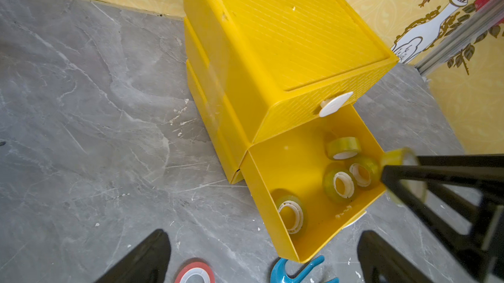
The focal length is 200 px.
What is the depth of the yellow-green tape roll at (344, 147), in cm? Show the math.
Physical size: about 4.7 cm
Edge pixels: (327, 151), (359, 145)
Size in the image = sqrt((359 - 327)^2 + (151 - 145)^2) = 33 px
Distance from the camera = focal length * physical size / size in the image = 200 * 4.7 / 33 = 28.5 cm
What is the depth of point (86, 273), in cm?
24.3
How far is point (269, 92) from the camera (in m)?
0.159
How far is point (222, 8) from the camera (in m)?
0.187
